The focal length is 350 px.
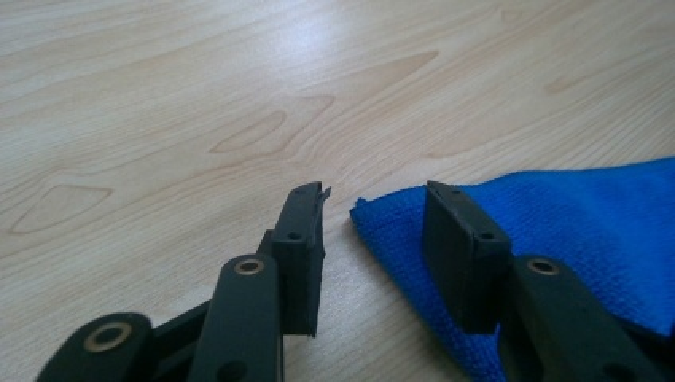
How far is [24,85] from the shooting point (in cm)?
14.5

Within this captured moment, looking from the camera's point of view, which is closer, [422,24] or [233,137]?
[233,137]

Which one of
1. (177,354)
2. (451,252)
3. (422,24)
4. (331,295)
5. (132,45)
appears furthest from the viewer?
(422,24)

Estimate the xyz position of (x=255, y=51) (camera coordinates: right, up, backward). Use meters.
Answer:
(-0.041, 0.070, -0.173)

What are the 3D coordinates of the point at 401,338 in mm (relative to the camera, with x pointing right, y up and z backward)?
(21, -48, -112)

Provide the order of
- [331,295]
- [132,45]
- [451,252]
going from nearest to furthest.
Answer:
[451,252]
[331,295]
[132,45]

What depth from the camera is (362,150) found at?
0.149m

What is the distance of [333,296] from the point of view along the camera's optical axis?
0.116 meters

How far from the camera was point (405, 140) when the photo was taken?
155 millimetres

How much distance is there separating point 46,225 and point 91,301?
33mm

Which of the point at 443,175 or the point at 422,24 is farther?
the point at 422,24

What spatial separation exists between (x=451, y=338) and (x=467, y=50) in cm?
16.3

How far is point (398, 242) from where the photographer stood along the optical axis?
104 millimetres

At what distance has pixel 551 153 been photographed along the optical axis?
0.163 m

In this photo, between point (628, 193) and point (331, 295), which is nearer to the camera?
point (331, 295)

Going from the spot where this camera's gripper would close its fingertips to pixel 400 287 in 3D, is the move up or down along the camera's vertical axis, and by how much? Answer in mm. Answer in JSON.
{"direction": "down", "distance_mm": 23}

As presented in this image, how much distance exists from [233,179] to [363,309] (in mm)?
69

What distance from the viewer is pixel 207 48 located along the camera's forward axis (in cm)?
17.0

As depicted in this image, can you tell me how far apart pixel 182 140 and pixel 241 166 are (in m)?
0.027

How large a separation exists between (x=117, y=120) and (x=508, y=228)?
15.7 centimetres

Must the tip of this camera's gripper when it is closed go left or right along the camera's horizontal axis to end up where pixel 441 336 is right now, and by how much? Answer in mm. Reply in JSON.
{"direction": "right", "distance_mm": 22}

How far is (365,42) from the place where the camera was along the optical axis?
188 mm

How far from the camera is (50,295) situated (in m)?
0.105

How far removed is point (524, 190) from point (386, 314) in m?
0.071

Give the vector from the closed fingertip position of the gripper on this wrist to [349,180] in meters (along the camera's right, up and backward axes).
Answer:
(-0.005, 0.012, -0.027)

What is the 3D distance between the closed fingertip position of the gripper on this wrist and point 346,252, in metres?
0.017

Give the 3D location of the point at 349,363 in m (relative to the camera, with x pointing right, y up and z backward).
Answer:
(0.003, -0.053, -0.106)
